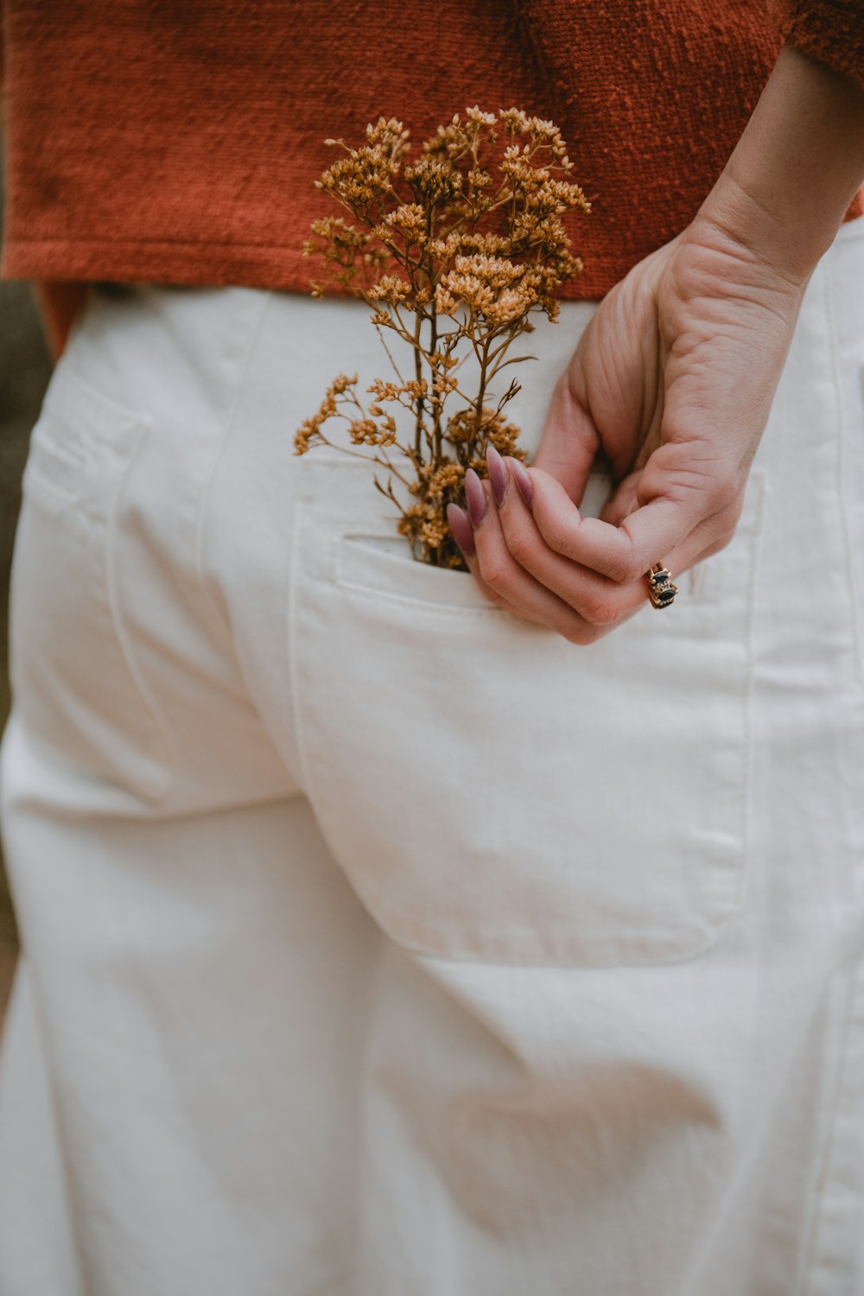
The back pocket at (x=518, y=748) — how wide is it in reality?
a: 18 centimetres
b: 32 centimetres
a
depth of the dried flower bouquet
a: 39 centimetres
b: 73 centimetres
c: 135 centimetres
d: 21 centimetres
a
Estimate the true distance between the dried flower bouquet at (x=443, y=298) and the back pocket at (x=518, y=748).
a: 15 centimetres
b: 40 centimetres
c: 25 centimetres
a
